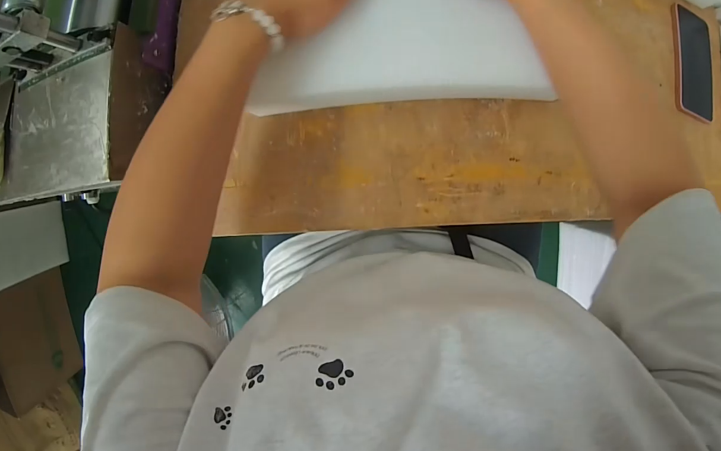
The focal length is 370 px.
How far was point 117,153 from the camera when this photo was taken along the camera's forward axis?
0.892ft

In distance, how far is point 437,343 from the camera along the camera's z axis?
0.18m

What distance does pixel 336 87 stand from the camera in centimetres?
28.6

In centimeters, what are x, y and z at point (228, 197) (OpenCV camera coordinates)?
(-13.8, -3.0, 36.3)

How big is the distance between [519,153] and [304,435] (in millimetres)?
322

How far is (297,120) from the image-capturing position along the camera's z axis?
1.145 feet

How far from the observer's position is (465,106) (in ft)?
1.12

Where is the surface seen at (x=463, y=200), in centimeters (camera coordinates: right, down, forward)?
(10.2, -2.6, 35.2)

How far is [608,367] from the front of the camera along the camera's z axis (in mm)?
151

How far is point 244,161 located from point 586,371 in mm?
343

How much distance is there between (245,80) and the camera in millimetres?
238

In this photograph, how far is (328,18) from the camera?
256 millimetres

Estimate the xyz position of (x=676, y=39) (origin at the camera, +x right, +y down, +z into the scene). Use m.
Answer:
(0.409, -0.256, 0.297)

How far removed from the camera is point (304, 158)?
35.6 centimetres
